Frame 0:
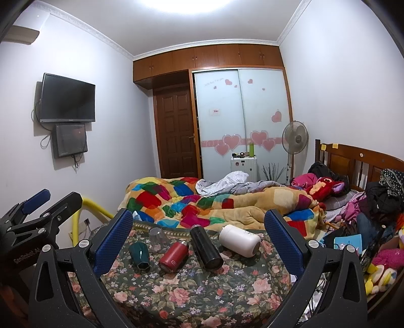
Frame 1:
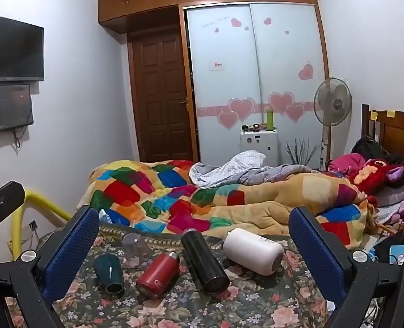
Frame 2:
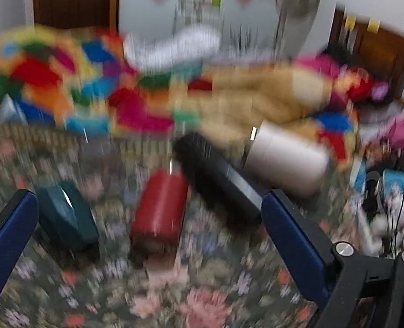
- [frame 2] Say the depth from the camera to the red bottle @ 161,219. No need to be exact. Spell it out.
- Thirty-one centimetres.
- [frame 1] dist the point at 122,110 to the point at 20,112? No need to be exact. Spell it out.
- One hundred eighty-six centimetres.
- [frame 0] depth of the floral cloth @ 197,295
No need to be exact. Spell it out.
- Thirty-two centimetres.
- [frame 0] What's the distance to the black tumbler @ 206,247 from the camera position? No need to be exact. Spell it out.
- Forty-five centimetres.
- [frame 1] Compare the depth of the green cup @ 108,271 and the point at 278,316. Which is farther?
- The green cup @ 108,271.
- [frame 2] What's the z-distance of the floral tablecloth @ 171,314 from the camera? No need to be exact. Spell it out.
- Twenty-eight centimetres.
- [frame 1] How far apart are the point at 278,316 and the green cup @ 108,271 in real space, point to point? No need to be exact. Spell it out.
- Thirty-eight centimetres.
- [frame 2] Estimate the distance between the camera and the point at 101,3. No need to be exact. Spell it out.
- Two hundred eighteen centimetres.
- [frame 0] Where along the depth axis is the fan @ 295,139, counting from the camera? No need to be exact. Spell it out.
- One hundred sixty-two centimetres.
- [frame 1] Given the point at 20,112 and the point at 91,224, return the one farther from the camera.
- The point at 20,112.
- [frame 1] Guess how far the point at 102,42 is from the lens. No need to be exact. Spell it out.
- Two hundred twenty-four centimetres.
